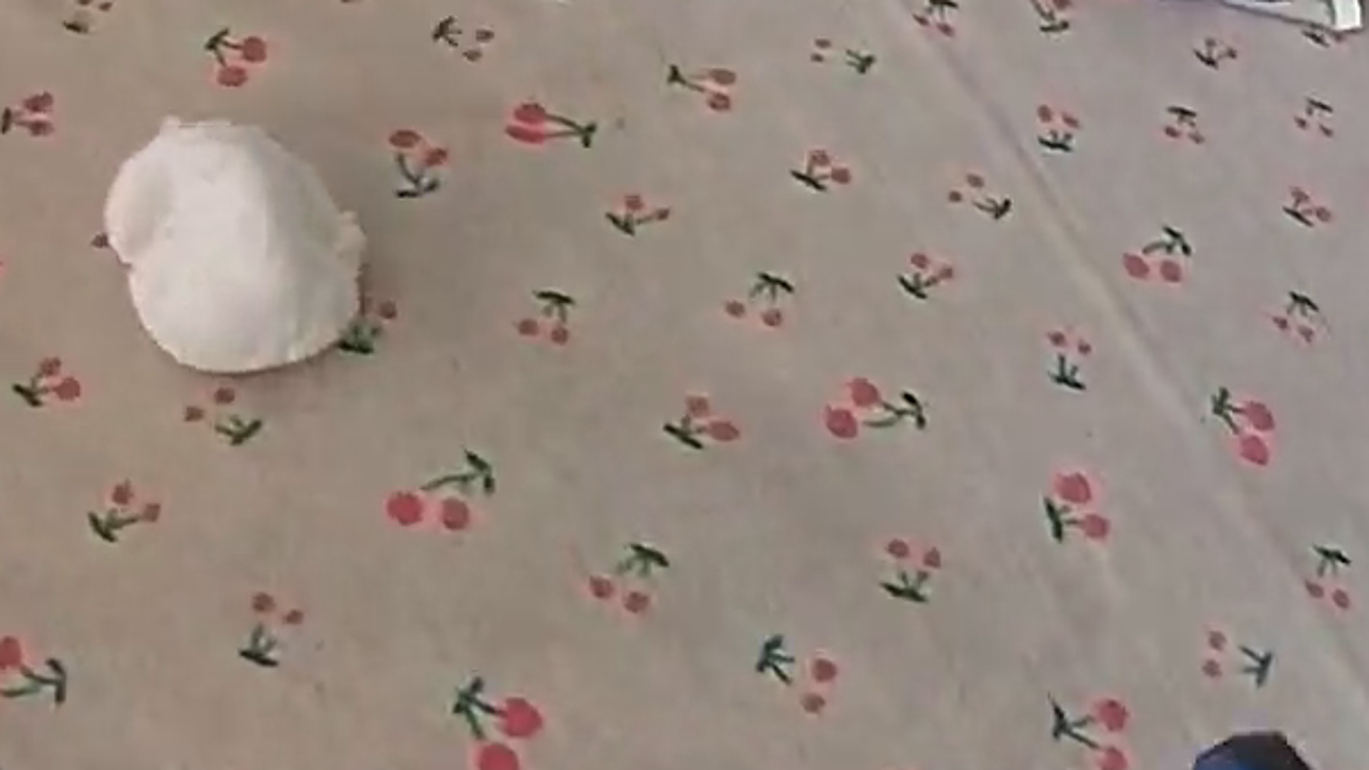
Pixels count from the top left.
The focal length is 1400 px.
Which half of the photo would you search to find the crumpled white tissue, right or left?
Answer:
left
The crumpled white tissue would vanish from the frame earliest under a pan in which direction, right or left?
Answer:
right
